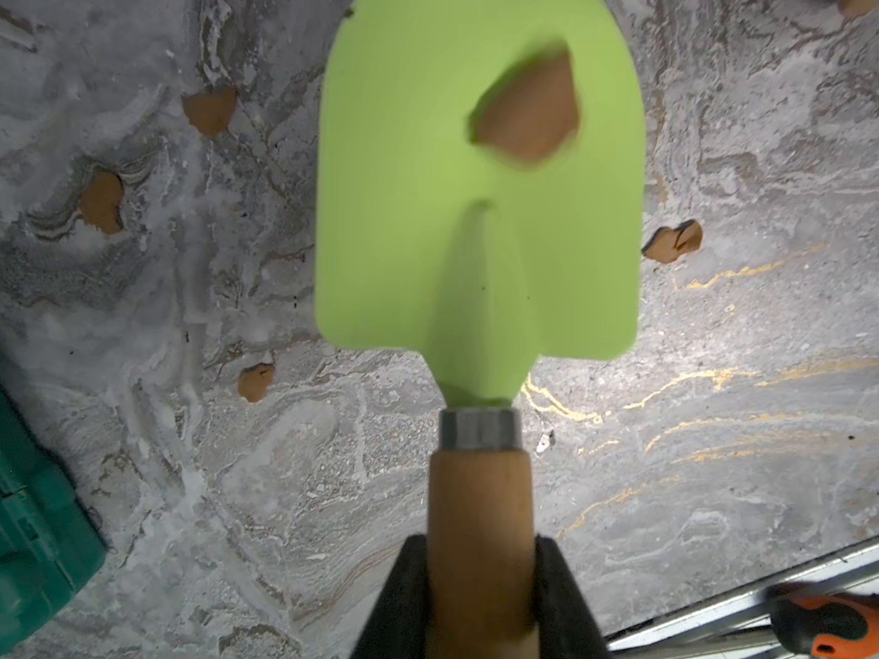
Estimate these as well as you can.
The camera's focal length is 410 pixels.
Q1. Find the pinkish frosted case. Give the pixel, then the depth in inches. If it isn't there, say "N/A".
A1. N/A

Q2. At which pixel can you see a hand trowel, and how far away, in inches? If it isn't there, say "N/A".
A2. (475, 236), 4 inches

